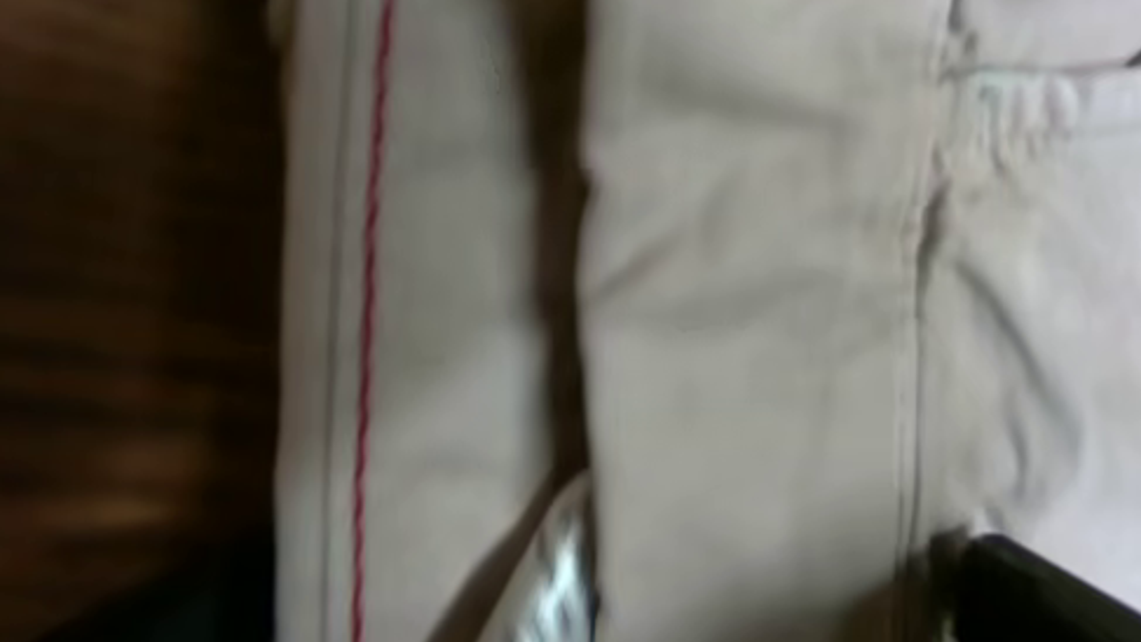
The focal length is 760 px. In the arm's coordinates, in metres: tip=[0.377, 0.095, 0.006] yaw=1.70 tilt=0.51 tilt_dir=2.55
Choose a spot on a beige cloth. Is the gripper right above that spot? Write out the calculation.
Beige cloth: pixel (980, 247)
Spot straight below the gripper: (622, 562)
Error right in the picture ≈ 0.054 m
Error up in the picture ≈ 0.040 m
Picture right, in the arm's axes = (cos(yaw), sin(yaw)) = (cos(1.70), sin(1.70)) = (-0.129, 0.992)
Picture up, in the arm's axes = (-sin(yaw), cos(yaw)) = (-0.992, -0.129)
Move = error right * picture right + error up * picture up = 0.054 * (-0.129, 0.992) + 0.040 * (-0.992, -0.129) = (-0.047, 0.048) m
Goal = tip + move = (0.377, 0.095) + (-0.047, 0.048) = (0.330, 0.143) m
Length of the move = sqrt((-0.047)^2 + 0.048^2) = 0.067 m
Lined up (within 0.02 m)? 0.067 >= 0.02, so no
